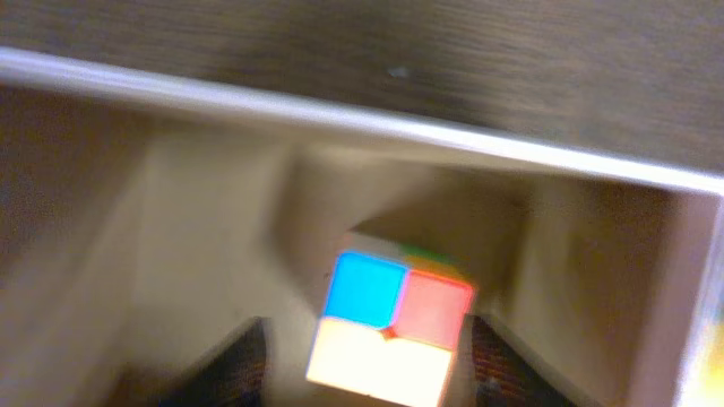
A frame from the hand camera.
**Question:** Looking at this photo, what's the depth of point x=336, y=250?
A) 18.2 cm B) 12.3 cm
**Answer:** A

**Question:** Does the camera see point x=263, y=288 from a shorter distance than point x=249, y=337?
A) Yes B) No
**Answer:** B

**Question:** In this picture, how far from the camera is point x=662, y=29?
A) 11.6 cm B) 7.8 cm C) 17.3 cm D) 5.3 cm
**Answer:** C

